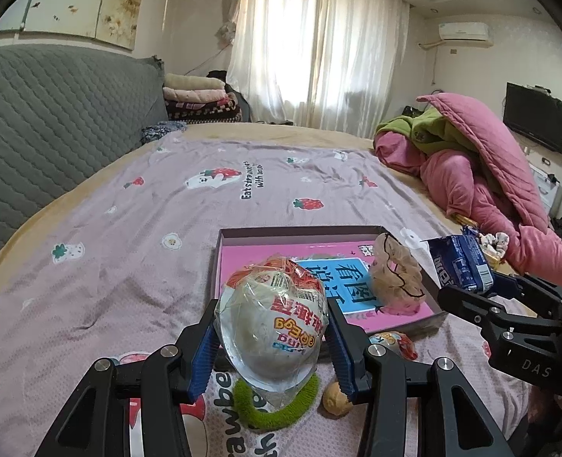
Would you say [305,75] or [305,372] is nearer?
[305,372]

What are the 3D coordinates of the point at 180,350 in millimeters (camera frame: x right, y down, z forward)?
(-35, 42, 69)

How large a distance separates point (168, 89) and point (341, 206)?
1701mm

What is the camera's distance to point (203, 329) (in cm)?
8.4

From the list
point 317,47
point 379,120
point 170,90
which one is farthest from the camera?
point 379,120

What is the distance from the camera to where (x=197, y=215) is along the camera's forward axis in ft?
1.471

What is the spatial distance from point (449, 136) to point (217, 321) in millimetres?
994

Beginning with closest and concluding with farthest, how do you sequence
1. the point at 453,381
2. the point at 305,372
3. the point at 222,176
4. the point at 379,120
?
the point at 453,381, the point at 305,372, the point at 222,176, the point at 379,120

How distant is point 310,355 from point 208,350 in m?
0.040

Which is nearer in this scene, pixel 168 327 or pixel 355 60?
pixel 168 327

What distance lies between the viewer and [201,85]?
1.553 metres

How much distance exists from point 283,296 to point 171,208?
43.5 centimetres

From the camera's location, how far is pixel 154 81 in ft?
4.084

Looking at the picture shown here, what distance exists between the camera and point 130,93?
3.069 ft

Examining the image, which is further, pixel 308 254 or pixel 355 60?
pixel 355 60

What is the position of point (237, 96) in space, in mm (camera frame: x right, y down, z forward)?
(-447, -1395, 2201)

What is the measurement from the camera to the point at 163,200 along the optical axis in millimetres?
477

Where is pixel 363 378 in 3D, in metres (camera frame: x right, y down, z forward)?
(0.027, 0.048, 0.062)

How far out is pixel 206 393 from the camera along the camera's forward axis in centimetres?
17.4

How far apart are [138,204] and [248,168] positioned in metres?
0.346

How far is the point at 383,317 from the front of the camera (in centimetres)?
26.8

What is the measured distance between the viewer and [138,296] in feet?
0.862

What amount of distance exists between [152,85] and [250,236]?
1511 mm
